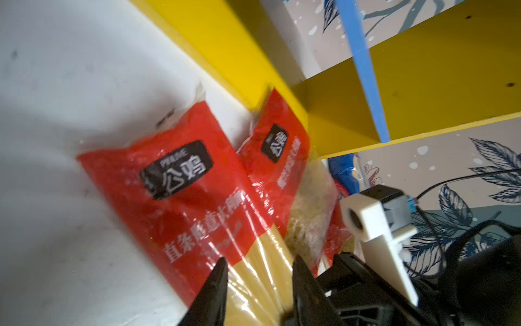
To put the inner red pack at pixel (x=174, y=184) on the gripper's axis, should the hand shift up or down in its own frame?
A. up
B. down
A
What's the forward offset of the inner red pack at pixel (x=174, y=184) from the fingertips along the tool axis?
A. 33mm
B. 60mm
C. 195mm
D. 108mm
A
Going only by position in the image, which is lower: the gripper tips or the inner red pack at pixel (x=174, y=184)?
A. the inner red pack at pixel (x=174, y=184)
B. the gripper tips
B
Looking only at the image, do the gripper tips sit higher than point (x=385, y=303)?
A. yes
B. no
A
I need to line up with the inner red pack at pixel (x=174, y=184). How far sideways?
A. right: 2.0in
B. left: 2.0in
B
